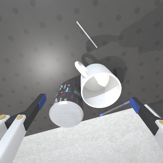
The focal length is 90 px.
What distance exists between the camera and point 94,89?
28.9cm

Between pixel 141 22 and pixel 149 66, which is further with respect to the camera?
pixel 149 66

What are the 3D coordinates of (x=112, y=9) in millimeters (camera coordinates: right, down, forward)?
(72, -165, 210)

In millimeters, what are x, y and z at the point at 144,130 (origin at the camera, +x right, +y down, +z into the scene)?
(1186, 913, 1710)

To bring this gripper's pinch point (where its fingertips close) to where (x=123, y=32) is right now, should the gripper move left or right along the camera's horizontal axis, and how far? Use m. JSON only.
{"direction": "right", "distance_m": 0.097}

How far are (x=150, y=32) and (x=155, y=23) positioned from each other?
0.064 ft

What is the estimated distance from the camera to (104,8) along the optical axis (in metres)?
0.21

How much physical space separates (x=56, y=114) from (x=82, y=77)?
10.5cm

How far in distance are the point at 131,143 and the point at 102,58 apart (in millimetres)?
2305

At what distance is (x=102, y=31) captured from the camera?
0.747 feet

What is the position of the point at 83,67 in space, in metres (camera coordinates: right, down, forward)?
(0.006, -0.037, 0.239)

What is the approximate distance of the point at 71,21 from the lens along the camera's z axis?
0.716ft

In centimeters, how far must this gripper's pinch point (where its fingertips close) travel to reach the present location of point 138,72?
23.0

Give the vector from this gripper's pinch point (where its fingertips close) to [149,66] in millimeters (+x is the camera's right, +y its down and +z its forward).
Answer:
(190, -67, 148)

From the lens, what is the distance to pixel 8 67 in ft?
0.85

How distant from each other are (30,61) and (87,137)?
189.9 centimetres

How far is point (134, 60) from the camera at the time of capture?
25.8cm

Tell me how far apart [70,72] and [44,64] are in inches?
3.05

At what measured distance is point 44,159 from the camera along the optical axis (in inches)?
80.13

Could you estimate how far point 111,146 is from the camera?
74.35 inches

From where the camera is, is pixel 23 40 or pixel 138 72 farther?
pixel 138 72

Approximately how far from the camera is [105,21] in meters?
0.22

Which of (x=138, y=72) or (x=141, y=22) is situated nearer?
(x=141, y=22)

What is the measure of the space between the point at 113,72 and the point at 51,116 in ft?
0.67
